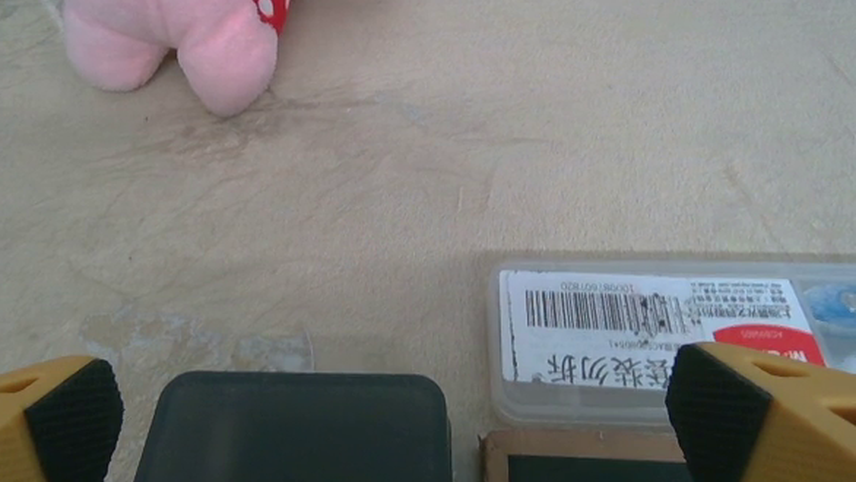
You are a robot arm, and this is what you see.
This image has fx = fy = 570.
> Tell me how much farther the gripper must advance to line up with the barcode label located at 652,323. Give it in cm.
About 4.5 centimeters
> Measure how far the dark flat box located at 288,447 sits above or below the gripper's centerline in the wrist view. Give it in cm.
Down 3.7 centimeters
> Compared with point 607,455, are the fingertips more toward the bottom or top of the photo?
Top
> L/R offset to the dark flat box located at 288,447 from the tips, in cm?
Left 2.1 centimeters
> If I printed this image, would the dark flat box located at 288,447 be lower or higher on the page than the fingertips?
Lower
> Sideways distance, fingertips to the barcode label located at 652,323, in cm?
Right 6.8 centimeters
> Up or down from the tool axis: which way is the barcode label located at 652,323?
Down
